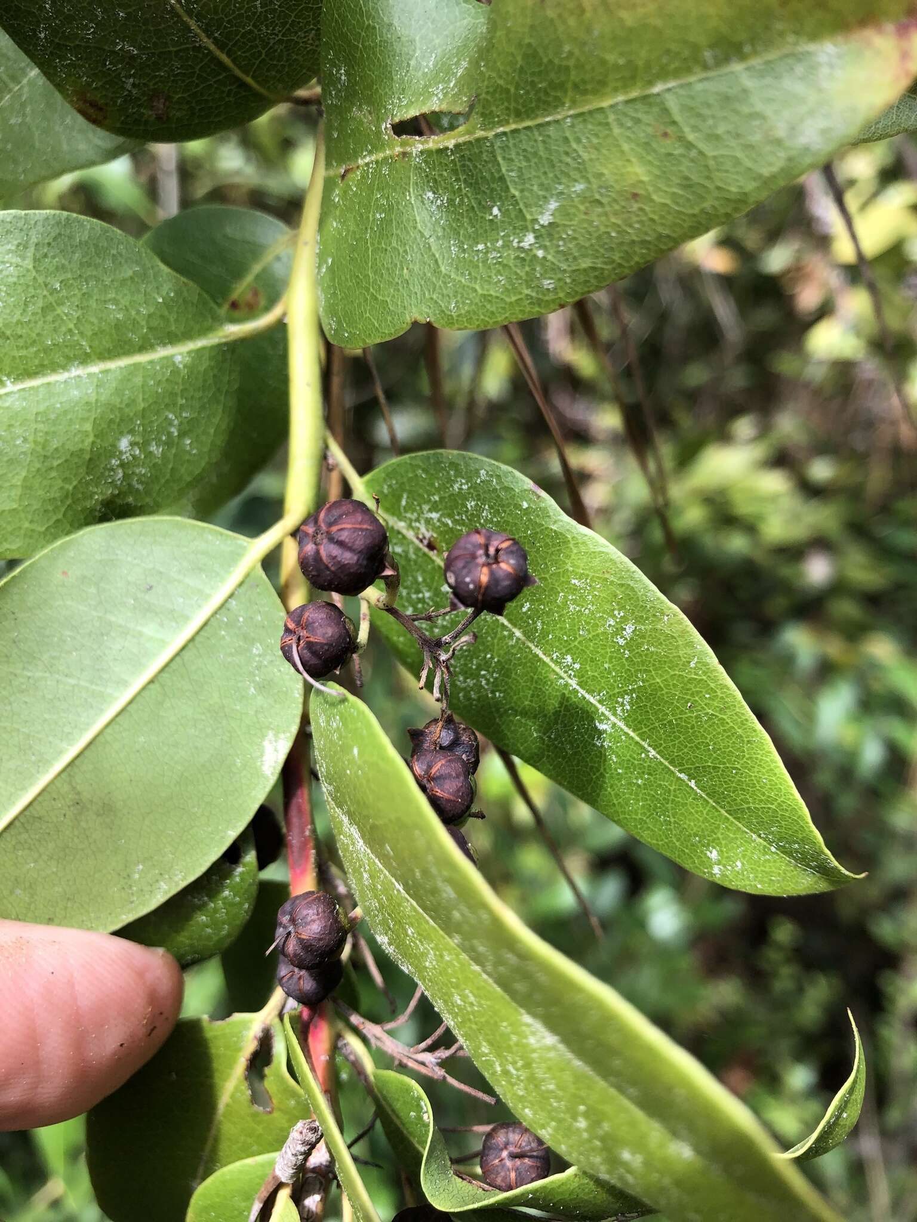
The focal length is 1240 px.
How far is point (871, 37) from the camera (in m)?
0.073
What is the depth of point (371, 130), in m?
0.098
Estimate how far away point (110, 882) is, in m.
0.102
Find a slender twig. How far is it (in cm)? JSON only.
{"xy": [549, 420], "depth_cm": 11.9}
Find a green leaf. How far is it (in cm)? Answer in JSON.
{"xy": [602, 682], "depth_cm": 10.1}
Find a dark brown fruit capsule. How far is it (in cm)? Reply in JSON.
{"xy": [342, 548], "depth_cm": 9.3}
